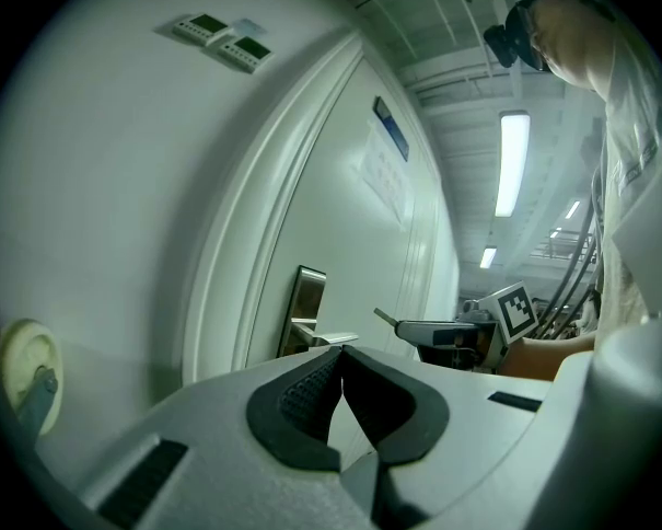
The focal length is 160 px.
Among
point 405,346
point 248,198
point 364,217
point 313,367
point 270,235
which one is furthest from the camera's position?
point 405,346

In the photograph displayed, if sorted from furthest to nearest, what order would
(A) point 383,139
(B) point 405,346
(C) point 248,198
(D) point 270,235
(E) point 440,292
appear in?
(E) point 440,292 > (B) point 405,346 > (A) point 383,139 > (D) point 270,235 > (C) point 248,198

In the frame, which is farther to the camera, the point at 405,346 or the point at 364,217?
the point at 405,346

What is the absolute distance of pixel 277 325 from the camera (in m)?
0.288

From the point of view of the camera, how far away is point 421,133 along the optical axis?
0.777m

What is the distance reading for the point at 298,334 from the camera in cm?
30.0

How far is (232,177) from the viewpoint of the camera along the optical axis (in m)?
0.188

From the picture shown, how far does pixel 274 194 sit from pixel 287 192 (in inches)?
1.22

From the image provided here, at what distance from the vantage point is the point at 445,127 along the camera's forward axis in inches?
39.81

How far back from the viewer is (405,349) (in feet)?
2.633

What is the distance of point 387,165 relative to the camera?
524mm

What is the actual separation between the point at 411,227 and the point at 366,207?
1.240ft

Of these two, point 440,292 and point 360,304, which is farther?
point 440,292

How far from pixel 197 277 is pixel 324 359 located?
0.186 metres

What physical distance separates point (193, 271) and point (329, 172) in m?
0.325

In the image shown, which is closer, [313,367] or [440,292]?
[313,367]

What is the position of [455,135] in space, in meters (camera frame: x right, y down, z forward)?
(1.113, -1.170, 1.029)

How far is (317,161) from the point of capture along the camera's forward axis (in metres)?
0.318

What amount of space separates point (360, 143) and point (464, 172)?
69.17 inches

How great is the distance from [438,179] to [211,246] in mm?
1412

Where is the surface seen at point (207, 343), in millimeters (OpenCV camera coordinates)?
(-171, 108, 185)

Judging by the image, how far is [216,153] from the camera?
0.184 m

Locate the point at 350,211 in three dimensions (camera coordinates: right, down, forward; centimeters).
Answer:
(5.0, -13.5, 40.4)
